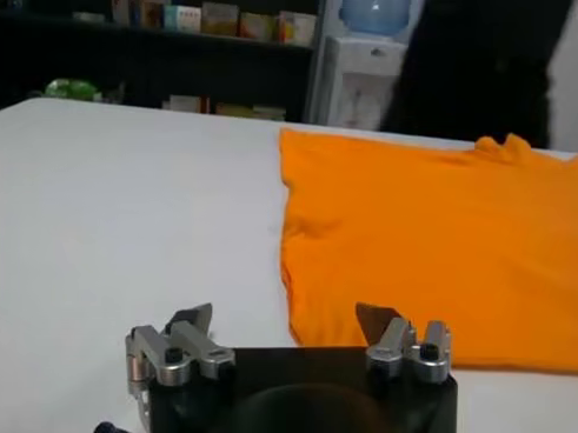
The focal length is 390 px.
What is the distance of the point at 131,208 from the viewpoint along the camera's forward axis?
0.354 m

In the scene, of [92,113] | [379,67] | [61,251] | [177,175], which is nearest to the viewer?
[61,251]

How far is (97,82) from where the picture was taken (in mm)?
1732

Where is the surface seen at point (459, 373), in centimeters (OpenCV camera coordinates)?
(10.0, 9.2, 23.2)

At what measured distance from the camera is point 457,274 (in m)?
0.319

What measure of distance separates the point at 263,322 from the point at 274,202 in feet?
0.560

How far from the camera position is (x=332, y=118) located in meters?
1.531

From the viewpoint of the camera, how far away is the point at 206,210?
0.369m

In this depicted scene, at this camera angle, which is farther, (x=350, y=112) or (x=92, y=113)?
(x=350, y=112)

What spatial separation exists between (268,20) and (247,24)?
0.089m

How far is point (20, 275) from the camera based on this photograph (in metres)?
0.257

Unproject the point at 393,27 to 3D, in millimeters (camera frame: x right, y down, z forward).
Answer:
(391, -707, 1485)

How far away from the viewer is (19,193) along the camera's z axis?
0.351 metres

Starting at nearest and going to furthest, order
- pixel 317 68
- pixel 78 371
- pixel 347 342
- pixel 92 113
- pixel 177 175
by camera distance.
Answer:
pixel 78 371, pixel 347 342, pixel 177 175, pixel 92 113, pixel 317 68

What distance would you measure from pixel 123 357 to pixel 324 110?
1494mm

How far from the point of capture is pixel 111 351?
0.702ft

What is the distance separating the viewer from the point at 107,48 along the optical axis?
5.487 ft

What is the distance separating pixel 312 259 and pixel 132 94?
68.71 inches

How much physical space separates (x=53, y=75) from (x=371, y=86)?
1.405m

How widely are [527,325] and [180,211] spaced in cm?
29.2

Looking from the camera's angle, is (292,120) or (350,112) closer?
(350,112)

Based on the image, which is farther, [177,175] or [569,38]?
[569,38]

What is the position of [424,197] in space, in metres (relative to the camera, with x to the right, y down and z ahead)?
(0.153, -0.022, 0.450)
